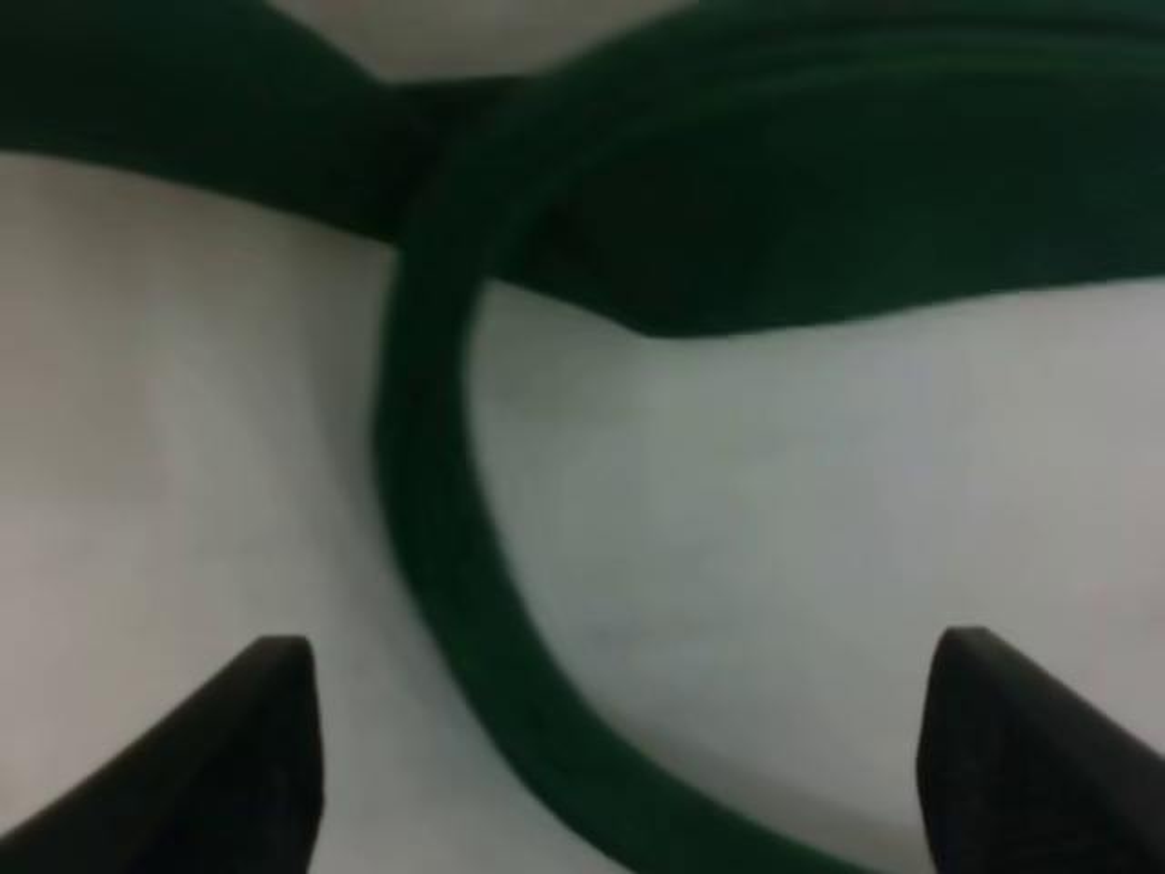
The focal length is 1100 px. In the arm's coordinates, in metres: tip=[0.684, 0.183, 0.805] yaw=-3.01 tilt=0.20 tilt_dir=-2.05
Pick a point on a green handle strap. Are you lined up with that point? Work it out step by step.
Green handle strap: at (741, 168)
Going straight down, the gripper lands at: (572, 550)
Offset right in the image ≈ 0.025 m
Offset up in the image ≈ 0.059 m
Image right, in the arm's axes = (cos(yaw), sin(yaw)) = (cos(-3.01), sin(-3.01)) = (-0.991, -0.131)
Image up, in the arm's axes = (-sin(yaw), cos(yaw)) = (0.131, -0.991)
Move = offset right × image right + offset up × image up = 0.025 × (-0.991, -0.131) + 0.059 × (0.131, -0.991) = (-0.017, -0.062) m
New position = tip + move = (0.684, 0.183) + (-0.017, -0.062) = (0.667, 0.121) m
Distance to move = √((-0.017)² + (-0.062)²) = 0.064 m
Lined up (within 0.02 m)? 0.064 ≥ 0.02, so no
